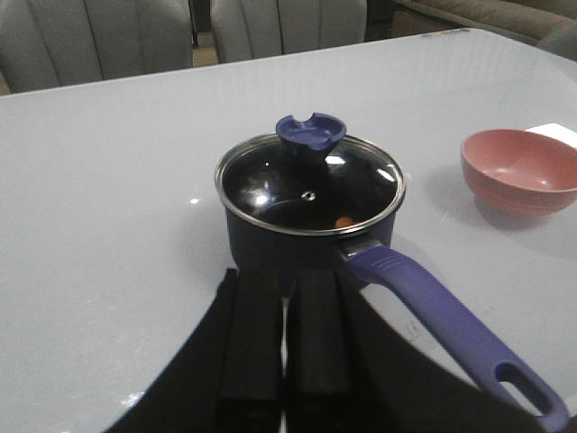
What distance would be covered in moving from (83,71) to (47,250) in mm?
898

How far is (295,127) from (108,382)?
24.9 centimetres

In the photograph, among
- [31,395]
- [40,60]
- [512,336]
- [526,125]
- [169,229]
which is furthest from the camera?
[40,60]

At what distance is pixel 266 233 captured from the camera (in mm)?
343

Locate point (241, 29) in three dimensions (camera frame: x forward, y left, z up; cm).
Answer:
(124.6, 13.5, 46.8)

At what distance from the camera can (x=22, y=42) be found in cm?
106.1

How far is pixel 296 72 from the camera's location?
33.73 inches

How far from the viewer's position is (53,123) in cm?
68.2

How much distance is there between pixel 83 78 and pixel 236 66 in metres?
0.560

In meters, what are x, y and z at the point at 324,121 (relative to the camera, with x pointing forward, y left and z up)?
(0.390, -0.031, 0.066)

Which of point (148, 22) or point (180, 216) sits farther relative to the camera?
point (148, 22)

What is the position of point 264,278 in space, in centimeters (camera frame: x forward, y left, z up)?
(10.5, 0.6, -1.9)

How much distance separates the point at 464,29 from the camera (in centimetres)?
108.4

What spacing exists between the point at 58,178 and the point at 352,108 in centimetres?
44.4

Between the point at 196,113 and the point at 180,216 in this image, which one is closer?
the point at 180,216

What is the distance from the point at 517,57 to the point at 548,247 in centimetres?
61.3

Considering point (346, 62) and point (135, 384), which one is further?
point (346, 62)

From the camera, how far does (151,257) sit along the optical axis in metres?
0.444

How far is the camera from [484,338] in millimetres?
254

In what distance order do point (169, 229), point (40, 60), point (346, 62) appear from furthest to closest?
point (40, 60), point (346, 62), point (169, 229)

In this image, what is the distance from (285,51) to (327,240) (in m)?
1.151

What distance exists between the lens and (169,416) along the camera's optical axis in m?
0.061

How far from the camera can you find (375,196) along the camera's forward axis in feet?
1.249
